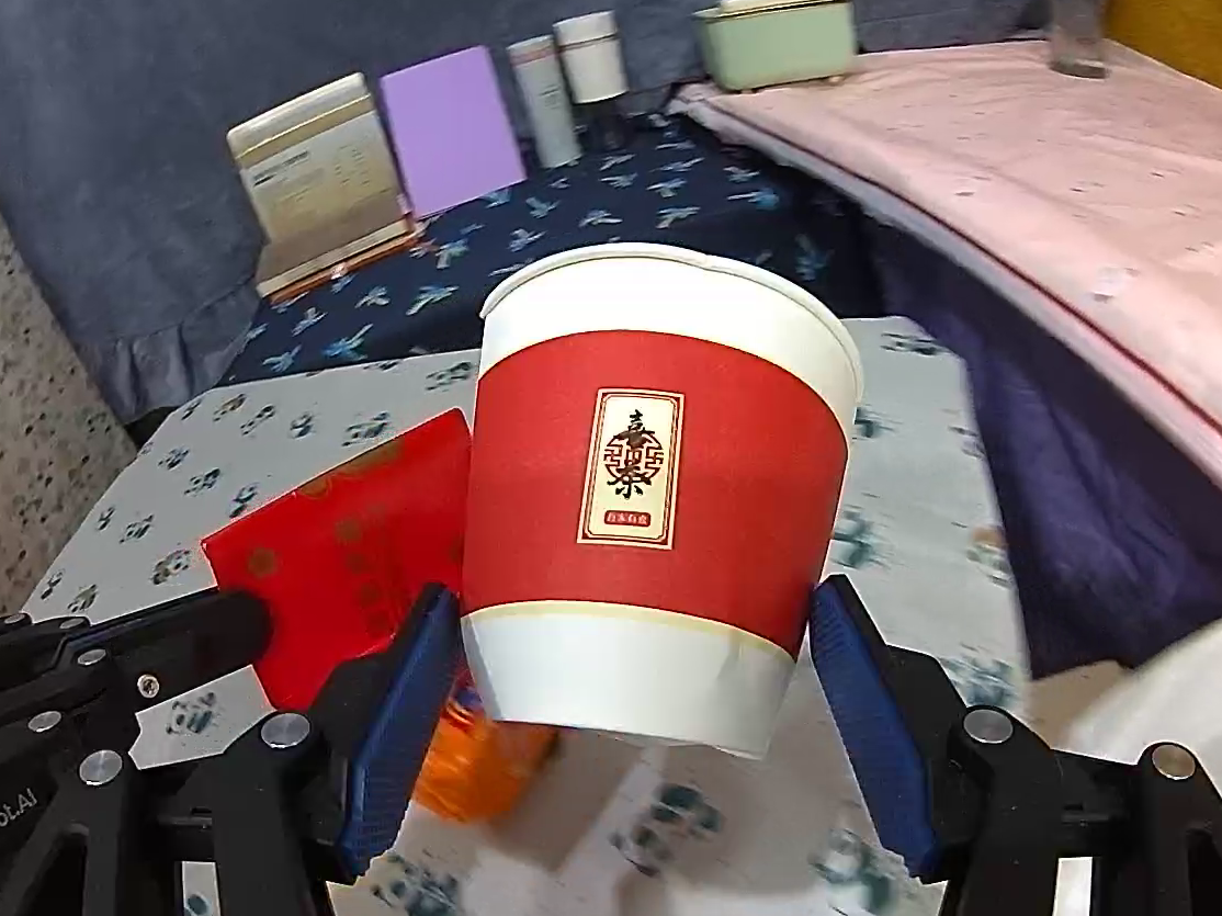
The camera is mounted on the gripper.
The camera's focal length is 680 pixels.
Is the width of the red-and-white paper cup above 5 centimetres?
Yes.

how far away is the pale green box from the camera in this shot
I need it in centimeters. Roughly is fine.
Roughly 73 centimetres.

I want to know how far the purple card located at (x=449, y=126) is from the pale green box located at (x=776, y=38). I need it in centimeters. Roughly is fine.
Roughly 45 centimetres.

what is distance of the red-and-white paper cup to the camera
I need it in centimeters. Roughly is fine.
Roughly 10 centimetres.

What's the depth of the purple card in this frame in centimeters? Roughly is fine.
Roughly 86 centimetres.

